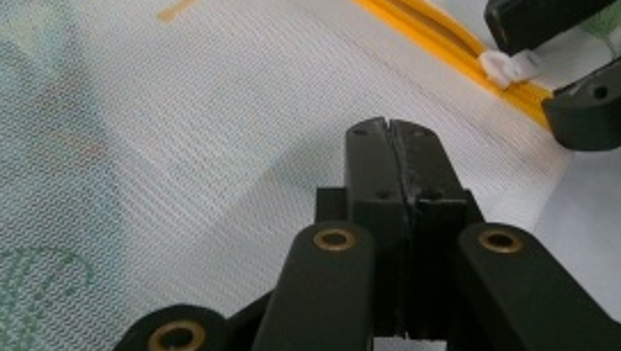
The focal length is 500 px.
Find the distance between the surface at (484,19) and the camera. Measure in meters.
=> The estimated depth of the surface at (484,19) from the camera is 0.141 m.
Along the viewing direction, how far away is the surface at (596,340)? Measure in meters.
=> The estimated depth of the surface at (596,340) from the camera is 0.047 m.
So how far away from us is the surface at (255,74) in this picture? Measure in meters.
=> In this image, the depth of the surface at (255,74) is roughly 0.117 m.
